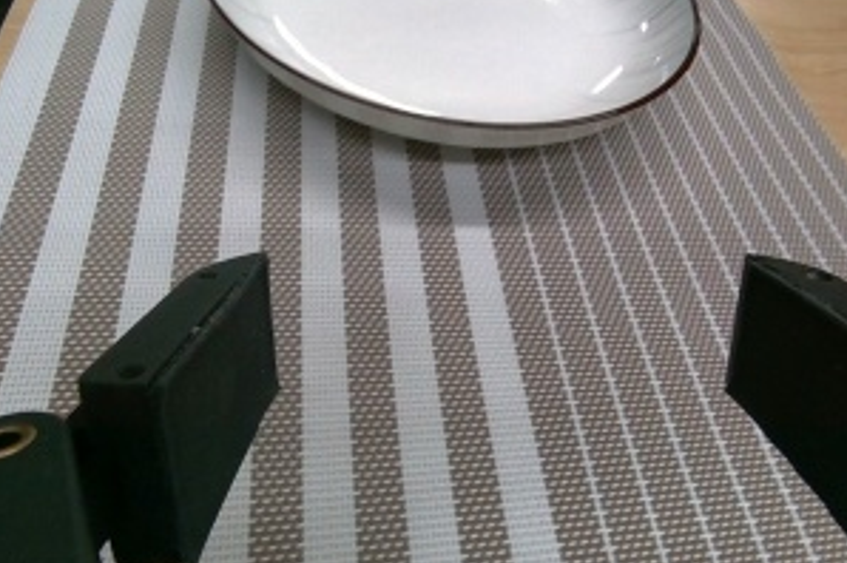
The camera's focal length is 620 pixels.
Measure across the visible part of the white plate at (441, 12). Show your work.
Actual size ~ 15.8 cm
Edge pixels: (237, 31), (697, 31)
Apparent size = 697 - 237 = 460 px
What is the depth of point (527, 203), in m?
0.199
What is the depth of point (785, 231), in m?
0.211
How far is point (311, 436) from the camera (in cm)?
14.5
